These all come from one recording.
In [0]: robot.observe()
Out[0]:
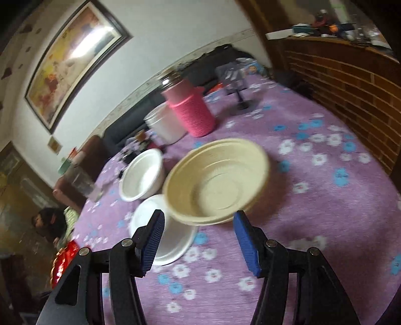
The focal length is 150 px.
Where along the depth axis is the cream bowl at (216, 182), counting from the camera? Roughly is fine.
25 cm
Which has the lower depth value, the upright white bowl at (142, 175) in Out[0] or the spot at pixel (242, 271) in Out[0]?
the spot at pixel (242, 271) in Out[0]
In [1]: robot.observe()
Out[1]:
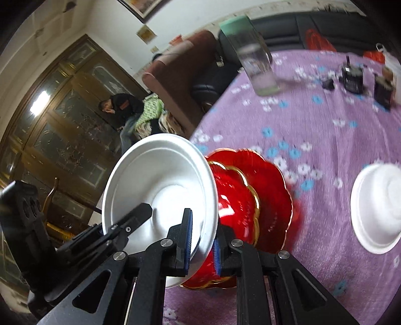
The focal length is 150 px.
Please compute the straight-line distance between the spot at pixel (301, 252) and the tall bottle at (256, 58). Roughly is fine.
35 cm
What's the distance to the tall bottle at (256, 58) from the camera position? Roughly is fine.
24 cm
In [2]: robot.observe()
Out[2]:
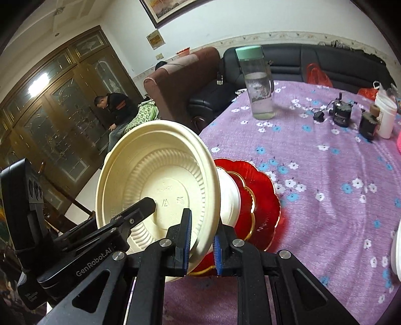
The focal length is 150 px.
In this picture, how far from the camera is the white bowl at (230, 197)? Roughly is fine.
16 cm
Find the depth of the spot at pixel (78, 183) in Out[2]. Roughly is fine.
224 cm
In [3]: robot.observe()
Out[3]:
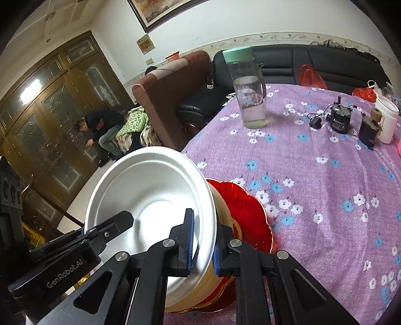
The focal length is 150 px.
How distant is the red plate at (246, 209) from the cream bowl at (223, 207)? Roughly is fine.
11 cm
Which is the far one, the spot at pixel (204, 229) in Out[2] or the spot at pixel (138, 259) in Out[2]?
the spot at pixel (204, 229) in Out[2]
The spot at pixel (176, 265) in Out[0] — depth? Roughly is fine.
19 cm
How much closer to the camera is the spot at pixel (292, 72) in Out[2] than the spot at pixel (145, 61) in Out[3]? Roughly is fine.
97 cm
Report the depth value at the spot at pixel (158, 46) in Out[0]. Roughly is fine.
114 cm
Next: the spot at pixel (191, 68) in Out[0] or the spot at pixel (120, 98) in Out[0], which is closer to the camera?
the spot at pixel (191, 68) in Out[0]
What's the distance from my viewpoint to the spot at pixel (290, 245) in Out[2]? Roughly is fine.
18 cm
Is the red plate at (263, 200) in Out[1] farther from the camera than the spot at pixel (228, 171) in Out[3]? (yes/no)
no
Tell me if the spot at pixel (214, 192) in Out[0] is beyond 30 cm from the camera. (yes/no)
no
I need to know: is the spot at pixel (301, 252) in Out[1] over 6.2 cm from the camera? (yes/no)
yes
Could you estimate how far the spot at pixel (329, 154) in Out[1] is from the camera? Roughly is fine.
17 cm
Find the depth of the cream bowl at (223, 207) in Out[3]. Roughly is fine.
12 cm
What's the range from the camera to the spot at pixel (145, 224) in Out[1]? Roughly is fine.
16 cm
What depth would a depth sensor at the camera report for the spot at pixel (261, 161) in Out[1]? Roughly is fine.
19 cm
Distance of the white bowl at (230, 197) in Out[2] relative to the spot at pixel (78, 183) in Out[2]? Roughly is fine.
309 cm
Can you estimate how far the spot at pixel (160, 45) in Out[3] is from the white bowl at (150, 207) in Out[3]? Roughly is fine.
231 cm
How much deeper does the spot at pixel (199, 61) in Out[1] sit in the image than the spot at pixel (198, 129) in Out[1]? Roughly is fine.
79 cm
